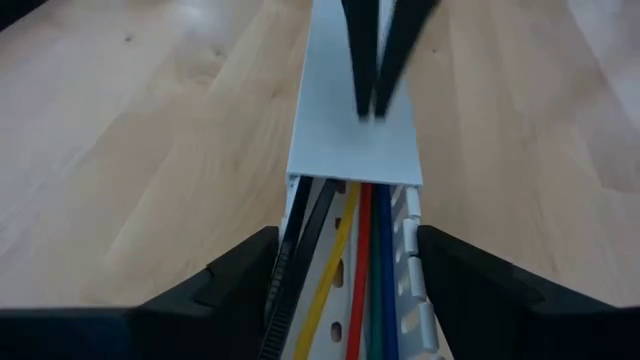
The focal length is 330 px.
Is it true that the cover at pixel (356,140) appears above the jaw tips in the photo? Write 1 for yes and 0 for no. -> 1
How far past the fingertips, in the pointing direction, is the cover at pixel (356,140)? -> approximately 23 mm
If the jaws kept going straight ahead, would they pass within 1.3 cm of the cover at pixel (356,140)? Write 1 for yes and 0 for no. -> 0
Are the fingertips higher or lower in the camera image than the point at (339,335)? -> higher
